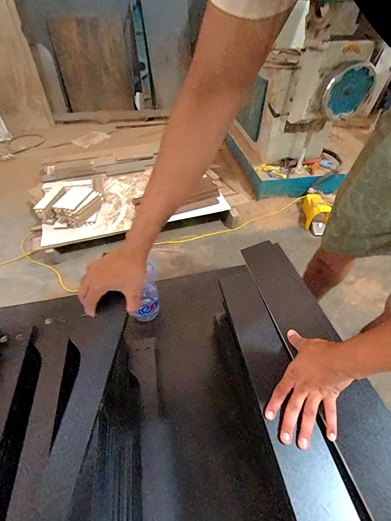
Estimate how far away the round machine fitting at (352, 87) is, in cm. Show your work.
Endpoints: (367, 61), (328, 119)
Real span ≈ 33.8 cm
Span in the image = sqrt((367 - 328)^2 + (119 - 61)^2) = 70 px
Focal length ≈ 250 px
Depth = focal length * real span / span in the image = 250 * 33.8 / 70 = 120.7 cm
